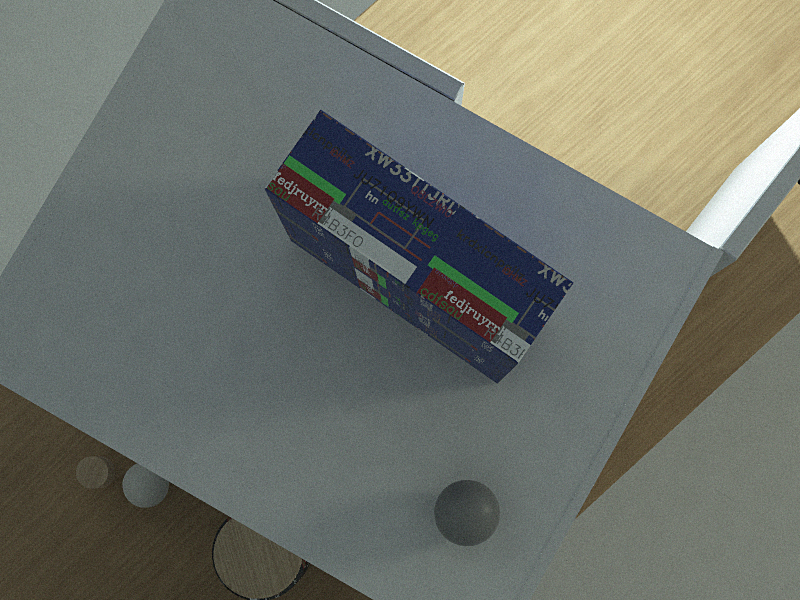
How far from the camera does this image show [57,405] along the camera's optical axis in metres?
1.165

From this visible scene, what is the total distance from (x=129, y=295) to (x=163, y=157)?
96 millimetres

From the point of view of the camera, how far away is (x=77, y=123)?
272.3cm

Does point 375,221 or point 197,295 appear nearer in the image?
point 375,221

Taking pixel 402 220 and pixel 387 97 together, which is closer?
pixel 402 220

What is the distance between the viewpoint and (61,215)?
117.7cm

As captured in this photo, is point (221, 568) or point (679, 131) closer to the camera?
point (221, 568)

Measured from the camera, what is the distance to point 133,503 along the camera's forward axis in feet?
5.657

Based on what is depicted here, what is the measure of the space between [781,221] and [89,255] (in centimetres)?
84.9

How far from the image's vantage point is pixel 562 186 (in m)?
1.177

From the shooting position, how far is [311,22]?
3.901ft

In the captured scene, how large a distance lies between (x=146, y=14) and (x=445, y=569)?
5.760 feet

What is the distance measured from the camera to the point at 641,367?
3.824ft

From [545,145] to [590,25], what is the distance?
0.133 m

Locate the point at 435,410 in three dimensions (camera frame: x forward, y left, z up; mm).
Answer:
(1163, -23, -73)

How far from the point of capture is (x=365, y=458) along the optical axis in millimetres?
1160

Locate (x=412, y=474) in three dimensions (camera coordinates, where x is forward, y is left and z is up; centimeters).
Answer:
(115.9, -0.8, -11.5)
